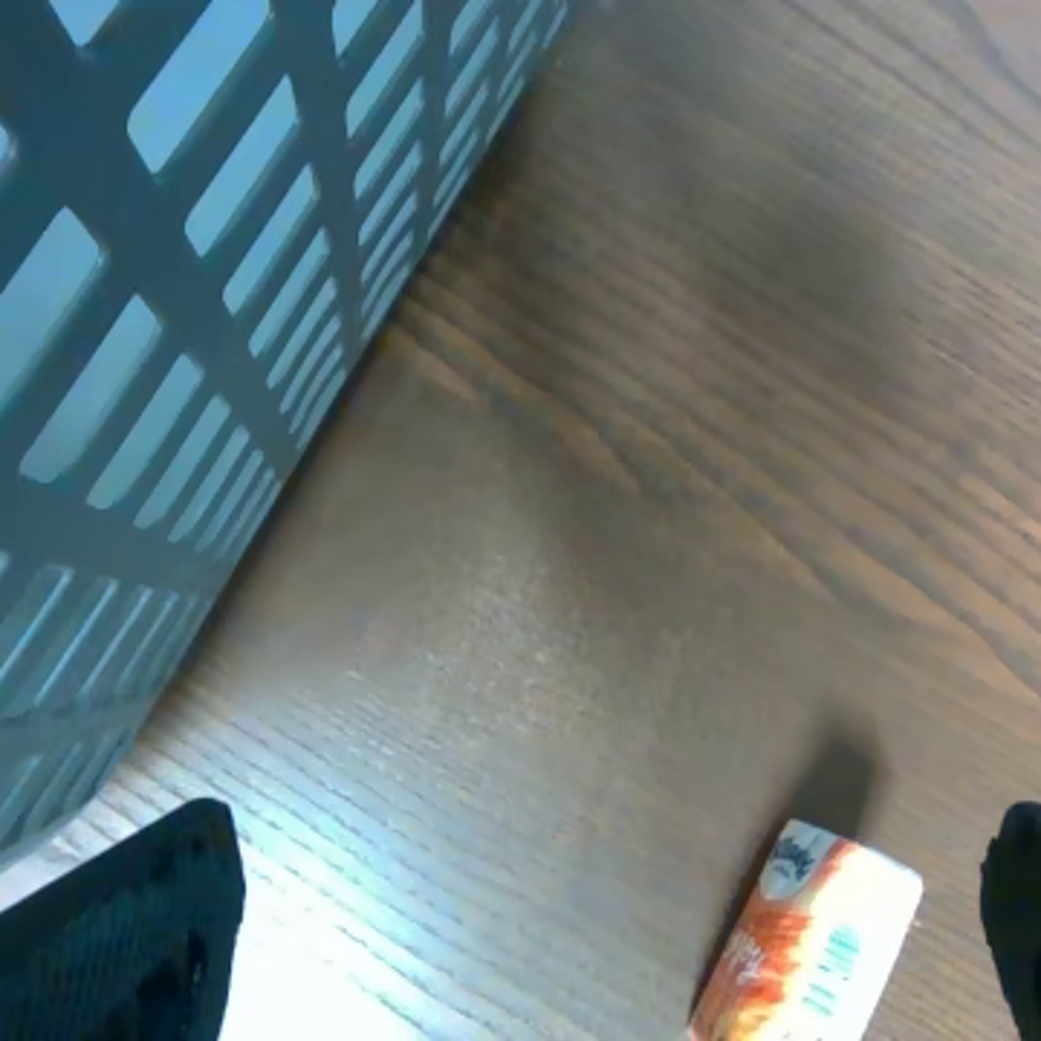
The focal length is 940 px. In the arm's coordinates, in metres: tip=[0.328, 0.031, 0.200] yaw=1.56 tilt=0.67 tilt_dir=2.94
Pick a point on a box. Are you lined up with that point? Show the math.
Box: at (811, 932)
Going straight down, the gripper lands at: (501, 757)
Error right in the image ≈ 0.082 m
Error up in the image ≈ -0.043 m
Image right, in the arm's axes = (cos(yaw), sin(yaw)) = (cos(1.56), sin(1.56)) = (0.011, 1.000)
Image up, in the arm's axes = (-sin(yaw), cos(yaw)) = (-1.000, 0.011)
Move = error right · image right + error up · image up = 0.082 · (0.011, 1.000) + (-0.043) · (-1.000, 0.011) = (0.044, 0.082) m
Goal = tip + move = (0.328, 0.031) + (0.044, 0.082) = (0.372, 0.113) m
Distance to move = √(0.044² + 0.082²) = 0.093 m
Lined up (within 0.02 m)? 0.093 ≥ 0.02, so no
